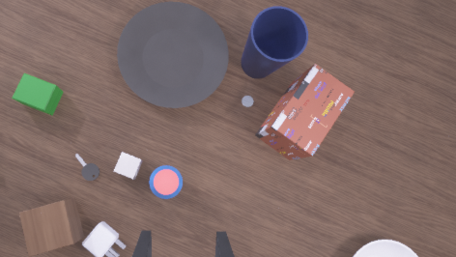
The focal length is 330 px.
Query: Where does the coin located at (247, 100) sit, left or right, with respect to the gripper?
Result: right
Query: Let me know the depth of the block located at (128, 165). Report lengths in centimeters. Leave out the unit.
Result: 49.3
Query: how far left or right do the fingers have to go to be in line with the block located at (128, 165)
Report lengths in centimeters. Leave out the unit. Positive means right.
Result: -8.7
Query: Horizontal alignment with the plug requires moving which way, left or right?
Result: left
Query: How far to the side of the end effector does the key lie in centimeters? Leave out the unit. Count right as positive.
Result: -15.1
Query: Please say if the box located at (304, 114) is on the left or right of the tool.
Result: right
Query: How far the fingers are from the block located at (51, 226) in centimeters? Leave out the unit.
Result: 33.7
